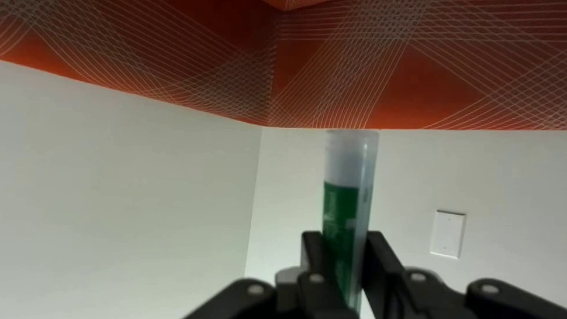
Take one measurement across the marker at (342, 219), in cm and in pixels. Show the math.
Physical size ≈ 1.7 cm
Edge pixels: (322, 218), (369, 222)
Apparent size = √((369 - 322)² + (222 - 218)²) = 47 px
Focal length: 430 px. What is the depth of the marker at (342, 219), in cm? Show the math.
Distance from the camera = focal length × physical size / apparent size = 430 × 1.7 / 47 = 15.6 cm
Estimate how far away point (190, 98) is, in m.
1.187
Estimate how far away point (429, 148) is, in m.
1.256
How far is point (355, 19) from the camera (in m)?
1.146
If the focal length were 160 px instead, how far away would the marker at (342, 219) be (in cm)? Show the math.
Distance from the camera = focal length × physical size / apparent size = 160 × 1.7 / 47 = 5.8 cm
